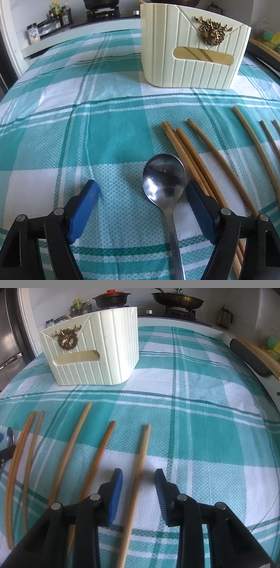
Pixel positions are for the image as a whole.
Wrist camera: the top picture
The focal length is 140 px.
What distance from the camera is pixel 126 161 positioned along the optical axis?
133 mm

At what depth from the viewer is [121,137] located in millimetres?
150

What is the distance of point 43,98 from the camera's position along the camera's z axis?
0.206m

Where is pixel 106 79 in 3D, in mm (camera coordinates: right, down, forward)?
(-56, -102, 223)

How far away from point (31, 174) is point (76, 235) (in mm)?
105

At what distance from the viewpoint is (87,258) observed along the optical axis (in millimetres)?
79

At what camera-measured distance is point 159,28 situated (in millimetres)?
134

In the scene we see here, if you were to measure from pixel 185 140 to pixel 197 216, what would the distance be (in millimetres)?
78

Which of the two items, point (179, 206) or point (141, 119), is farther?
point (141, 119)

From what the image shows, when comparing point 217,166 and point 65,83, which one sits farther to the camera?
point 65,83

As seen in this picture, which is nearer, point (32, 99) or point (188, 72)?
point (188, 72)

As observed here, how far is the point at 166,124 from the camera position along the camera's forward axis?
0.510 feet

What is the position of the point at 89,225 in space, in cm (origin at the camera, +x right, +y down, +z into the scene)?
(-4.2, 6.9, 9.7)

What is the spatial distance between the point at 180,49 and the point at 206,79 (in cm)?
6.6

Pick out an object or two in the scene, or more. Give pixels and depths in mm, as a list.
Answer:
- metal spoon (163, 177): 106 mm
- cream utensil holder (192, 46): 149 mm

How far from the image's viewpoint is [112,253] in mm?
84

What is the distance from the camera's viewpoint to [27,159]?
134mm

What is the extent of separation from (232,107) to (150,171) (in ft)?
0.545
